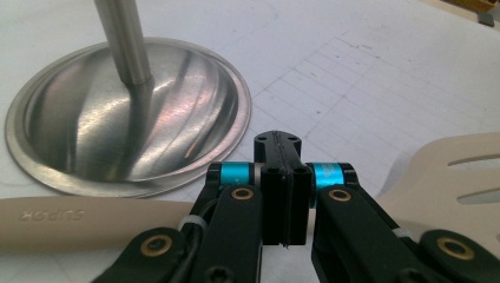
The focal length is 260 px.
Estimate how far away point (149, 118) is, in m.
0.158
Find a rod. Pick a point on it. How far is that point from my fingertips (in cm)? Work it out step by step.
Where the fingertips would meet: pixel (272, 158), depth ≈ 11.4 cm
Rod: pixel (118, 14), depth ≈ 12.3 cm
Forward = object depth − fingertip depth = 12.3 − 11.4 = 0.9 cm
Right of the fingertips ≈ -7.4 cm
Down from the fingertips ≈ -6.9 cm
Distance = √(forward² + right² + down²) = √(0.9² + (-7.4)² + (-6.9)²) = 10.2 cm
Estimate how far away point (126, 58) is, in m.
0.142
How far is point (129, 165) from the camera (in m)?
0.138
